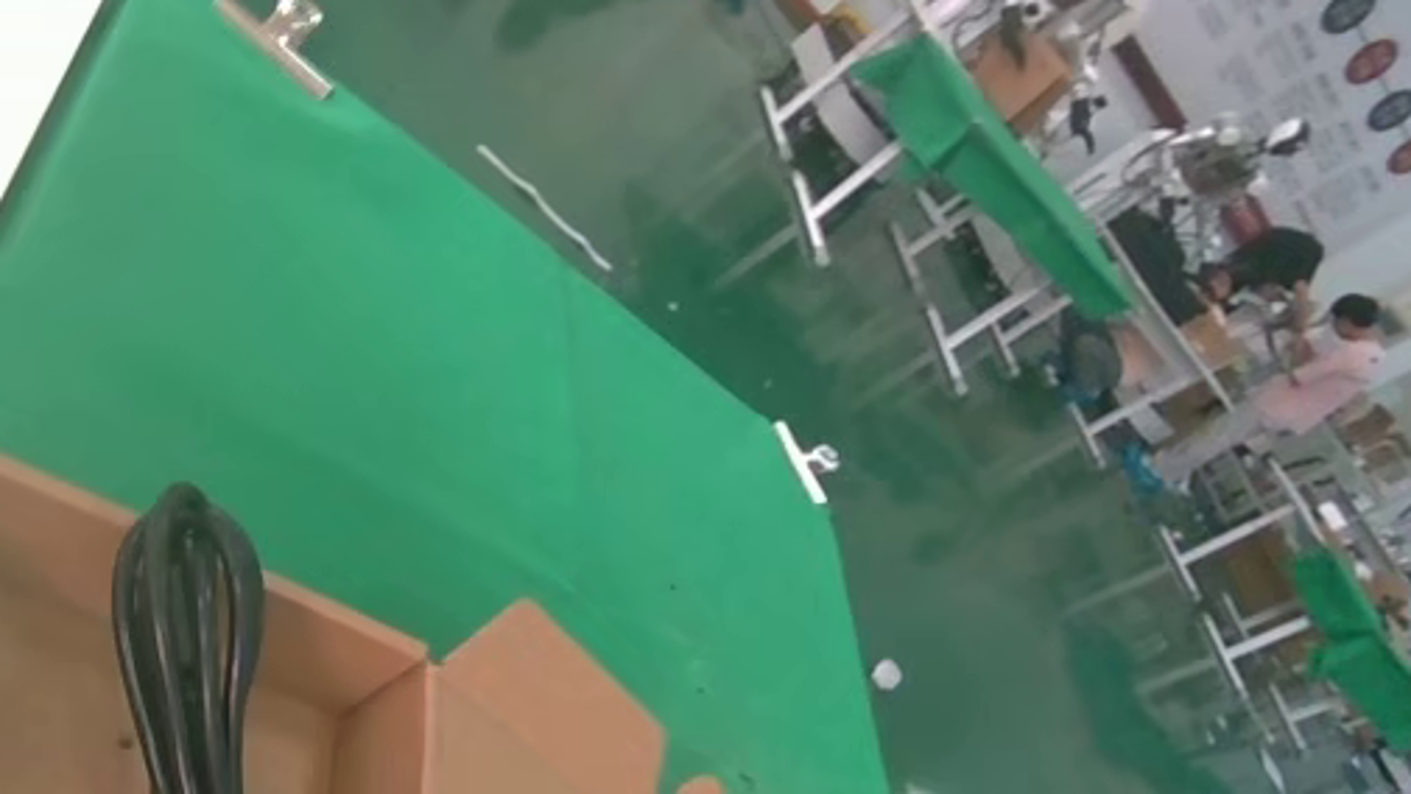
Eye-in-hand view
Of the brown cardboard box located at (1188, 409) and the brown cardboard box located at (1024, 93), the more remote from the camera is the brown cardboard box located at (1188, 409).
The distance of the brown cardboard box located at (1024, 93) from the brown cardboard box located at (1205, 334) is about 1383 mm.
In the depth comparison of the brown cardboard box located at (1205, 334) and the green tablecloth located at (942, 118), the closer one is the green tablecloth.
